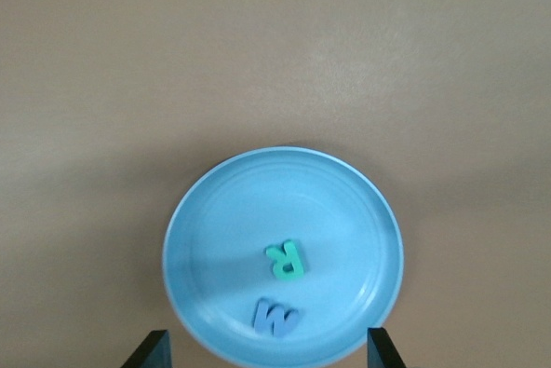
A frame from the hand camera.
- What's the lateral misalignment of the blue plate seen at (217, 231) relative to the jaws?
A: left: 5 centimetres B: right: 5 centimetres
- A
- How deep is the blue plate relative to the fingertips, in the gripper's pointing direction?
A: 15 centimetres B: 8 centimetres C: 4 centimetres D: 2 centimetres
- A
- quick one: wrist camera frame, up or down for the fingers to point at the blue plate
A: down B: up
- B
